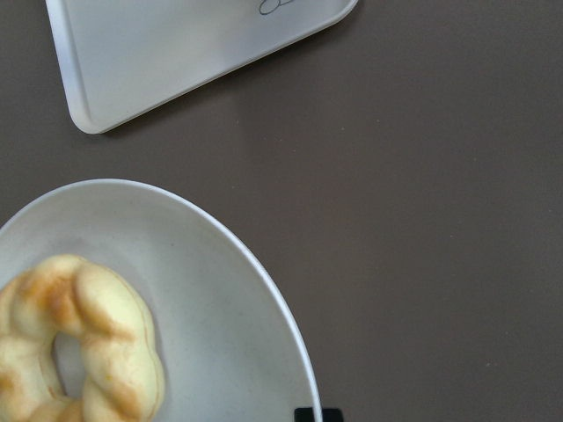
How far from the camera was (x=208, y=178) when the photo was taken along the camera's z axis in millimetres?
355

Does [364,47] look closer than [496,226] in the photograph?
No

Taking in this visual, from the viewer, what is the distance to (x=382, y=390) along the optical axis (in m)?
0.300

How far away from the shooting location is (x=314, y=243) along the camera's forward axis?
319 millimetres

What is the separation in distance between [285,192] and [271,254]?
0.052m

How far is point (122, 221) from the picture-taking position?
0.591 ft

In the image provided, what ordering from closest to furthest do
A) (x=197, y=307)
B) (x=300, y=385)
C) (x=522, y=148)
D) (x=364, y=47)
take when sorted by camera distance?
(x=300, y=385), (x=197, y=307), (x=522, y=148), (x=364, y=47)

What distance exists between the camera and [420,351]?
0.289m

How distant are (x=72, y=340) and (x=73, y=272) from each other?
32mm

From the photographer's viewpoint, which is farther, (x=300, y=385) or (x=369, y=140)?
(x=369, y=140)

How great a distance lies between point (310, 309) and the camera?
321mm

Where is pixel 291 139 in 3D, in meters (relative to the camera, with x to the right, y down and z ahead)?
(0.007, -0.056, 0.324)

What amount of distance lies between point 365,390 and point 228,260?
0.199 metres

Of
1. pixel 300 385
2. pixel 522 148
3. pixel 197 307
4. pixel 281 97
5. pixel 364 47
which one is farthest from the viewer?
pixel 281 97

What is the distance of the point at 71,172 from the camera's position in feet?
1.375

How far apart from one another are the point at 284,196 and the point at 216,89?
112 mm

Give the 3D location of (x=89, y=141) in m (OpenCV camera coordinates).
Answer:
(-0.195, -0.068, 0.409)

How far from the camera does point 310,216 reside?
319mm

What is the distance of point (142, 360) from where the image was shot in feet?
0.557

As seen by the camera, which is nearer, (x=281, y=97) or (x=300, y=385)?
(x=300, y=385)

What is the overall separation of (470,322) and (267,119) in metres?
0.213

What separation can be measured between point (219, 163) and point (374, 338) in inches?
7.42

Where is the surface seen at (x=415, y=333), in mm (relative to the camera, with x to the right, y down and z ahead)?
(95, 89, 290)
